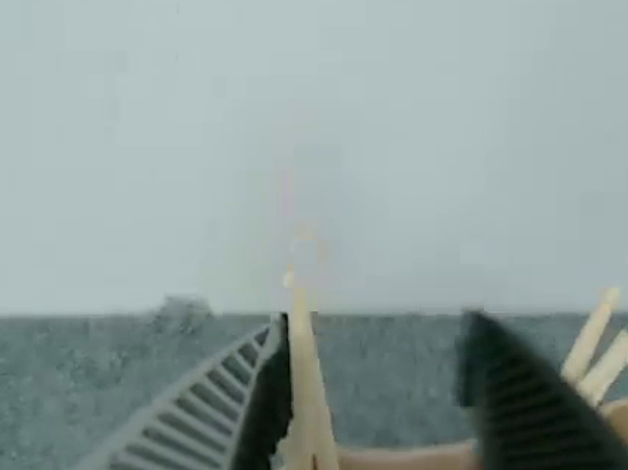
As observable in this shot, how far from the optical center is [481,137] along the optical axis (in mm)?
373

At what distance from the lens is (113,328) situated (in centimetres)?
38.7

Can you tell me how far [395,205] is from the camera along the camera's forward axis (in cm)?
39.6

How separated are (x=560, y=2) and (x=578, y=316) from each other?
0.219 metres

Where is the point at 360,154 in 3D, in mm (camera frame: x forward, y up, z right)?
(371, 45, 26)

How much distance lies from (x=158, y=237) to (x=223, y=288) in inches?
2.14

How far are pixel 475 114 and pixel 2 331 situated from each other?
0.283 meters

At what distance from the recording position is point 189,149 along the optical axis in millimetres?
357

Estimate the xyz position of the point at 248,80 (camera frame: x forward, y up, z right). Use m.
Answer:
(0.337, 0.077, -0.033)

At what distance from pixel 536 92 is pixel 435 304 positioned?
0.163 m

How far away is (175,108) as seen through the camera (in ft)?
1.123

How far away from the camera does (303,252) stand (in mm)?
411

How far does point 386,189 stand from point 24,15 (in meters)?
0.201

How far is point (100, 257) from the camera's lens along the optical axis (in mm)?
393

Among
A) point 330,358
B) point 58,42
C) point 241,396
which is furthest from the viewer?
point 330,358

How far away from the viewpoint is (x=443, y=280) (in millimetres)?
441

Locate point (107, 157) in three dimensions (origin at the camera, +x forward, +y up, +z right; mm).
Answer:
(355, 40, -106)

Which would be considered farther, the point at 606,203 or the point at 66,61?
the point at 606,203

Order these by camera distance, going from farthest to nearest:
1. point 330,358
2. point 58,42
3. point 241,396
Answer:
point 330,358 → point 58,42 → point 241,396

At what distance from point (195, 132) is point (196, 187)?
34 mm

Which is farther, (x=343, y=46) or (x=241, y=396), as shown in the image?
(x=343, y=46)

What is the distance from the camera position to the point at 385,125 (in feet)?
1.185

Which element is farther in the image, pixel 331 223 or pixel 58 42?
pixel 331 223
